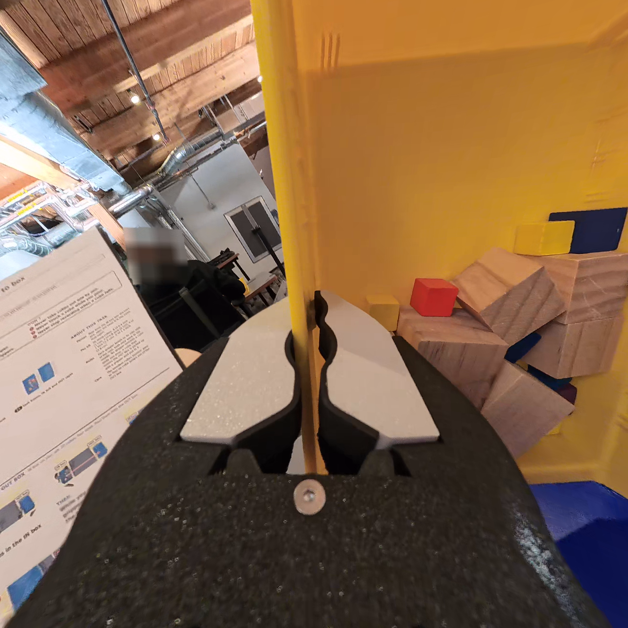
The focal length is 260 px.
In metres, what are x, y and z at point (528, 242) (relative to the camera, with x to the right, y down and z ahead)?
(0.139, -0.046, 0.170)

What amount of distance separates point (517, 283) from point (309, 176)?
135 millimetres

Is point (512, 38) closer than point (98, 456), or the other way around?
point (512, 38)

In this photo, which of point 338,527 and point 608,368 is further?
point 608,368

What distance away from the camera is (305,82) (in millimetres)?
147

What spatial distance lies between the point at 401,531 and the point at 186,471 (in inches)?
1.72

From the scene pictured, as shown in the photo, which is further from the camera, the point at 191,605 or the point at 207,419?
the point at 207,419

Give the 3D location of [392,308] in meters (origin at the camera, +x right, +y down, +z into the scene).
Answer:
(0.051, -0.003, 0.171)

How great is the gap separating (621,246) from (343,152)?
17.6cm

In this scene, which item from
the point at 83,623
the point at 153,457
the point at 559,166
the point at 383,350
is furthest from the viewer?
the point at 559,166

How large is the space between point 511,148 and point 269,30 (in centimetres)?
16.4

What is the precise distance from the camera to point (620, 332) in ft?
0.54

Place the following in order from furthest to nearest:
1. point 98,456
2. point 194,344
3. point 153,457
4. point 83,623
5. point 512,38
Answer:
point 194,344 → point 98,456 → point 512,38 → point 153,457 → point 83,623

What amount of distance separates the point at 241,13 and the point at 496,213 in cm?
464.9

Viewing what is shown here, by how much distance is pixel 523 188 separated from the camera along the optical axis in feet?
0.55

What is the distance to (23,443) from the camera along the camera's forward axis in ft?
0.98

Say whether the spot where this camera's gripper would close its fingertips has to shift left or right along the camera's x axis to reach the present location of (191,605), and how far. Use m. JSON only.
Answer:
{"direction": "left", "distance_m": 0.016}

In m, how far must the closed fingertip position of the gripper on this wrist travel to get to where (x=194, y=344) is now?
1.52

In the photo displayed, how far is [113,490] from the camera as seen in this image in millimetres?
53

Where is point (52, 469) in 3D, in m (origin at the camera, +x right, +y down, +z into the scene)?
(-0.291, 0.173, 0.294)

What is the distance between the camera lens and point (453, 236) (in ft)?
0.58

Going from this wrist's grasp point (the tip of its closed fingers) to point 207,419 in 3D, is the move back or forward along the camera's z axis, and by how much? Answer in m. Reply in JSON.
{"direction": "back", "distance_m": 0.076}

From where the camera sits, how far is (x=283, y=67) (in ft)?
0.24

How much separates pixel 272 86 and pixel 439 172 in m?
0.13

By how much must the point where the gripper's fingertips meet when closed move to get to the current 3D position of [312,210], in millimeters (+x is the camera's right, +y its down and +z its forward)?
(1, -56, 23)

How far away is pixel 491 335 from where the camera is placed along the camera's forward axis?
0.15 metres

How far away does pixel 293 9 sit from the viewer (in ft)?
0.40
